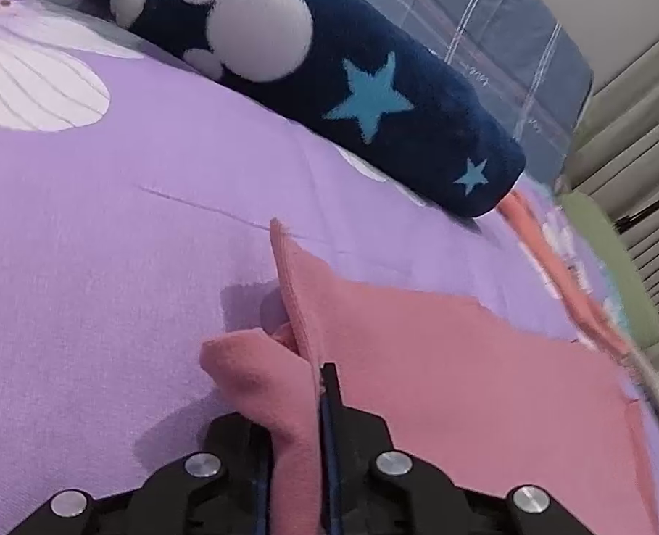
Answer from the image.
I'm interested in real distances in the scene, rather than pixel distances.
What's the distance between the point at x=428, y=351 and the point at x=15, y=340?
roughly 0.15 metres
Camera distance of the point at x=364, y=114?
roughly 0.26 metres
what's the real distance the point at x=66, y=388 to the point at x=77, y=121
roughly 0.09 metres
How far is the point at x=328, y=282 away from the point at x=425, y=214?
roughly 0.14 metres
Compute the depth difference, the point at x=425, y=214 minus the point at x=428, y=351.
roughly 0.10 metres
